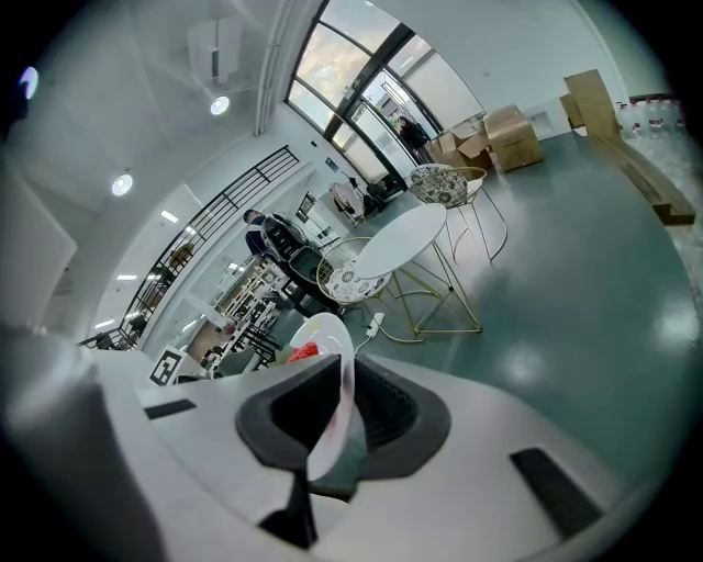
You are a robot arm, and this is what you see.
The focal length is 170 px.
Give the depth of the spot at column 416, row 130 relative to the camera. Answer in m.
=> ~2.65 m
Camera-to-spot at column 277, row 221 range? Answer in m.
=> ~1.52 m
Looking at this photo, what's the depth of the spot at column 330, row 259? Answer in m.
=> ~1.31 m
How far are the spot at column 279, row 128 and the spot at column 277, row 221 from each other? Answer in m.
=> ~5.48 m
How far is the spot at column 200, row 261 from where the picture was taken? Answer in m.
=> ~3.52 m
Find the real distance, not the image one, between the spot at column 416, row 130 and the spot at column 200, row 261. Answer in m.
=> ~6.05 m
